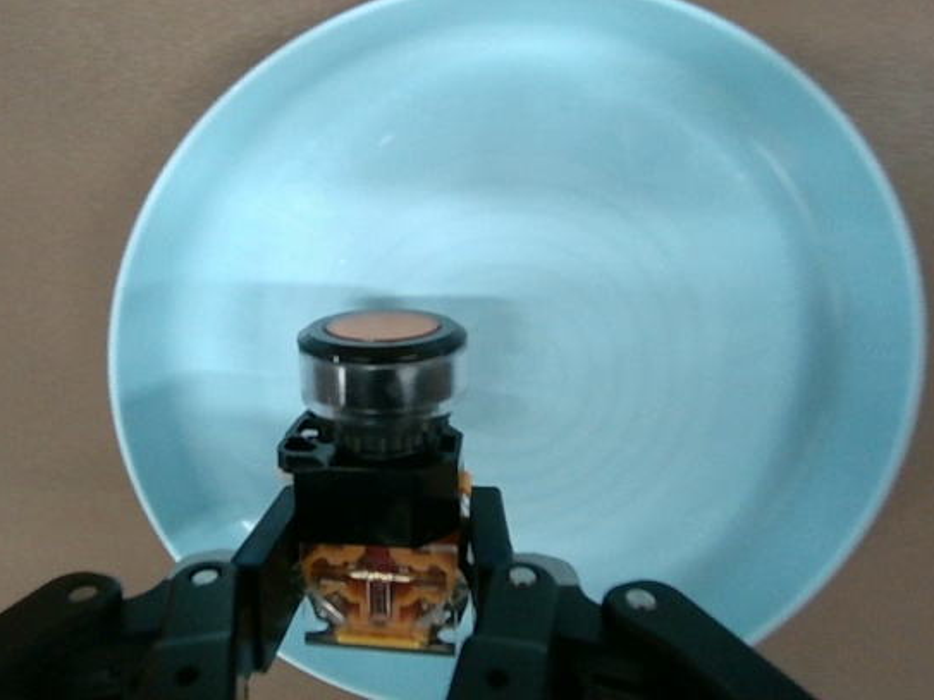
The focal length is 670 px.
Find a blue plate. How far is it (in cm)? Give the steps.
Position in the image: (570, 165)
Edge pixels: (135, 231), (923, 346)
Size in pixels = √((923 - 135)² + (346 - 231)²) = 796 px
Actual size ≈ 17.8 cm
Distance from the camera = focal length · actual size / size in pixels = 670 · 17.8 / 796 = 15.0 cm
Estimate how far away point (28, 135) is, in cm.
15.9
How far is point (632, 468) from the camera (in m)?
0.177
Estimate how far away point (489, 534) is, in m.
0.136
